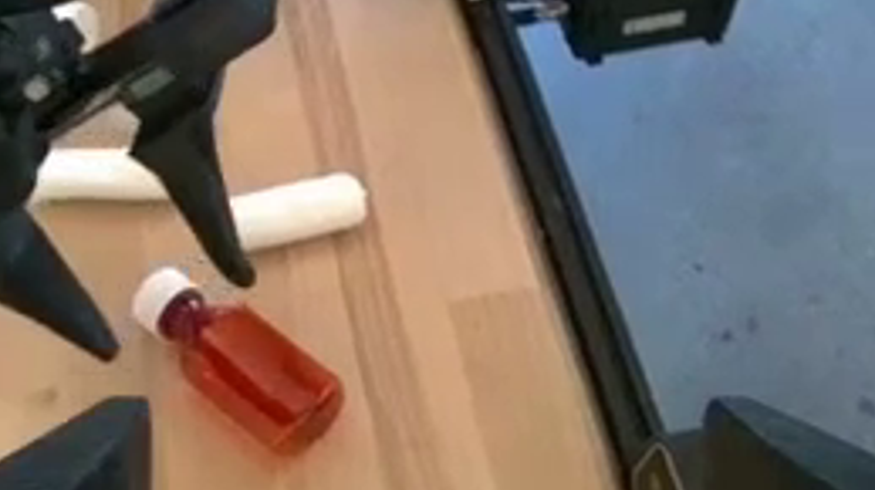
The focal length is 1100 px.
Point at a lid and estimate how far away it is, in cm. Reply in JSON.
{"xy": [167, 282], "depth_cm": 49.9}
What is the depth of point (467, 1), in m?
0.628
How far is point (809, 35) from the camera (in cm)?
165.6
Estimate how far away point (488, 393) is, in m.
0.498
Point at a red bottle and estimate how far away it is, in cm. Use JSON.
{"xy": [258, 376], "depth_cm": 47.8}
